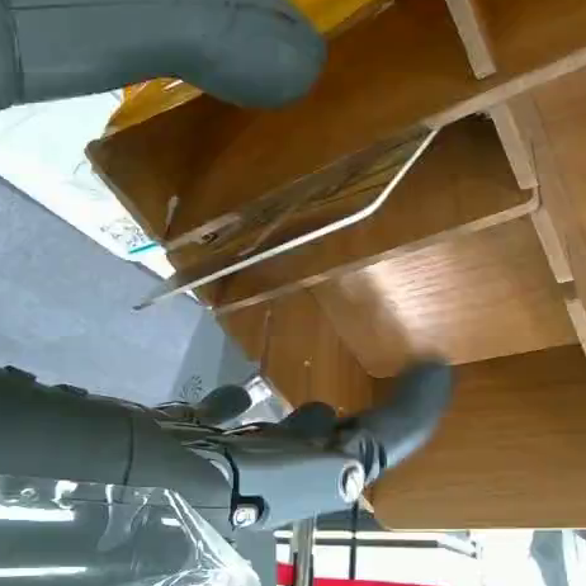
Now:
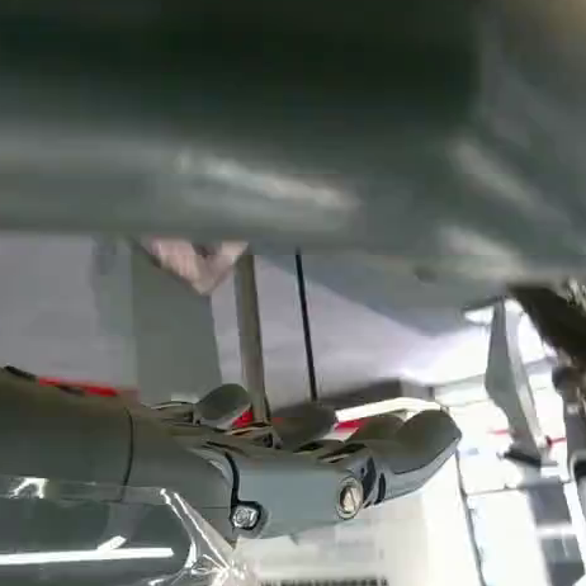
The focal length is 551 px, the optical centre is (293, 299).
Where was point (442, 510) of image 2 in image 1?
out of view
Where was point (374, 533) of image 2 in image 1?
out of view
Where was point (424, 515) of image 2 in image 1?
out of view
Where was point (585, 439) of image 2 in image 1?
out of view
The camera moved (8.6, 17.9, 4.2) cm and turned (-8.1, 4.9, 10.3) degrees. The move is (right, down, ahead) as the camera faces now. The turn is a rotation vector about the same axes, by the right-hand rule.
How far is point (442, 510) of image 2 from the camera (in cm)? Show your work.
Match in image 1: out of view, so can't triangulate
Depth: about 436.0 cm
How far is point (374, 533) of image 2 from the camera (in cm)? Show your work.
Match in image 1: out of view, so can't triangulate
Depth: about 432.2 cm
